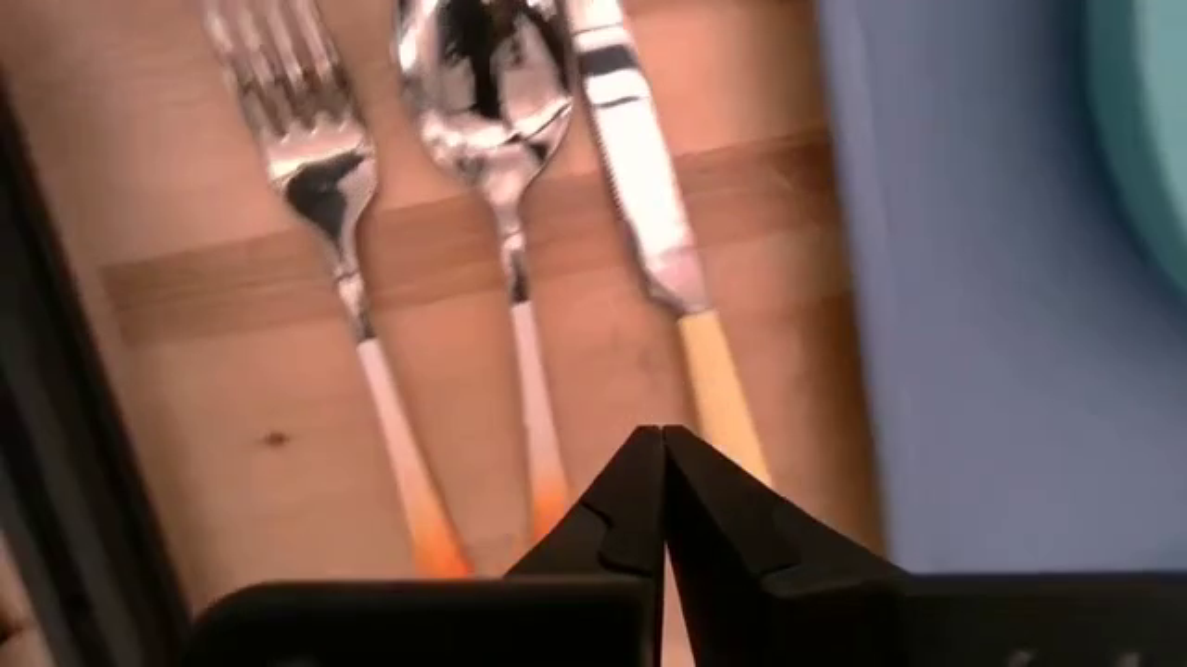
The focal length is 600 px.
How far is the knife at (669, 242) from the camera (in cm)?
16.0
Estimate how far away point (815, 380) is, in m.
0.176
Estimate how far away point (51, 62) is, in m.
0.147
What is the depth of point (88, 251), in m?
0.154
